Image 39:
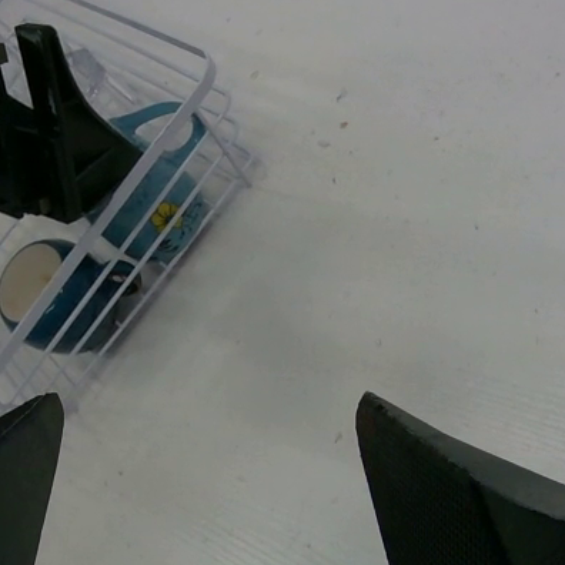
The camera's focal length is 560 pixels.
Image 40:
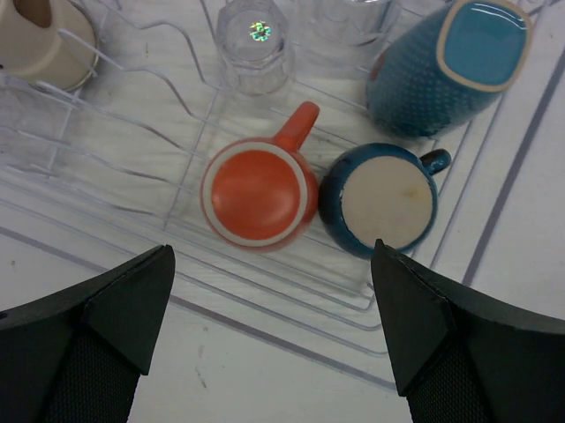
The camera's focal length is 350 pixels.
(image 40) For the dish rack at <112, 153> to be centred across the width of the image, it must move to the right.
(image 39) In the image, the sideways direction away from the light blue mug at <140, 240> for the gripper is right.
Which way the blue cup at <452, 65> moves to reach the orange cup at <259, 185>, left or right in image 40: left.
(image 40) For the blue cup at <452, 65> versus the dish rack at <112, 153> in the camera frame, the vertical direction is up.
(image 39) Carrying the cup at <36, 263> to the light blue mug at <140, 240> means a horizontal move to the right in the frame.
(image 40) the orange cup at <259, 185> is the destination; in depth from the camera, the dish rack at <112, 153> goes closer
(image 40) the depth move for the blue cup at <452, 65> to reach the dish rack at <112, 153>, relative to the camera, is farther
